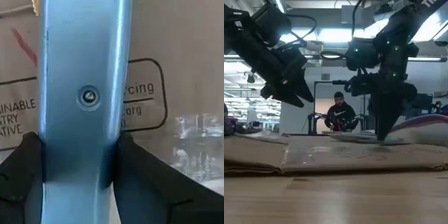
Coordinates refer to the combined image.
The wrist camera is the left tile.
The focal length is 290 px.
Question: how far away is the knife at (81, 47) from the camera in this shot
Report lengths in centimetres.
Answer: 8.6 centimetres

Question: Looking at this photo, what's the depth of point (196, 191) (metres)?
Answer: 0.071 metres

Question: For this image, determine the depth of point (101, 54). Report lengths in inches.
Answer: 3.4 inches

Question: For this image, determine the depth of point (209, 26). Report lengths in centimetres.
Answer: 11.4 centimetres

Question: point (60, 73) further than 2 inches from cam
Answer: yes

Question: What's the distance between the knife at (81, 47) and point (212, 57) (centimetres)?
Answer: 5.5 centimetres

